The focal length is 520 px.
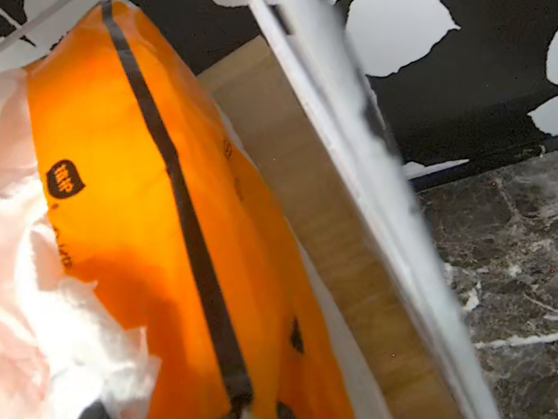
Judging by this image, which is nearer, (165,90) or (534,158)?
(165,90)

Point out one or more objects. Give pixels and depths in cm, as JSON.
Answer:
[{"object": "orange-and-white tissue box", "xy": [133, 210], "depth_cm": 11.0}]

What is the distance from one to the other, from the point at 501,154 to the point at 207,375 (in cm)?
45.2

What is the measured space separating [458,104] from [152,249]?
39.9 centimetres

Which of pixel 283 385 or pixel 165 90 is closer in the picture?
pixel 283 385

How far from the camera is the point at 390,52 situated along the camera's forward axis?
1.356 ft

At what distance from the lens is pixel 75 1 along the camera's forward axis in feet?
1.159

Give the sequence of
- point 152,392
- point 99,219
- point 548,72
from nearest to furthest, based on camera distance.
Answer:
point 152,392 < point 99,219 < point 548,72

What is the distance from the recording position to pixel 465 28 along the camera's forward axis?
1.310 feet

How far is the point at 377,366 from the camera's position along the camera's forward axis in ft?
0.498

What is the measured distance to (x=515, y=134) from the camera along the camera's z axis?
48.2 cm

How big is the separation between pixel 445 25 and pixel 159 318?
0.364 meters

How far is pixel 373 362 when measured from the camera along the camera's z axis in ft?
0.502

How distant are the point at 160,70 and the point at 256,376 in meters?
0.080

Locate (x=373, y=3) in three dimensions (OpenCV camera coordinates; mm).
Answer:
(66, -140, 380)

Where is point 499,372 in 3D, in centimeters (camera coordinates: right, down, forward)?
(13.7, 9.5, 39.3)

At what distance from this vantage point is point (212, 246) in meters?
0.102

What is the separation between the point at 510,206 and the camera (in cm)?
44.9
